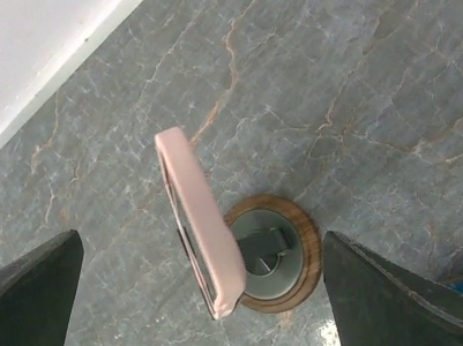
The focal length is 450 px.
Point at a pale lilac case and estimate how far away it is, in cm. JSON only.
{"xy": [187, 186], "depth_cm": 17.5}
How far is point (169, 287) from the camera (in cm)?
42.1
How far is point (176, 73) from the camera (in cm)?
42.7
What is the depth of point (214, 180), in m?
0.40
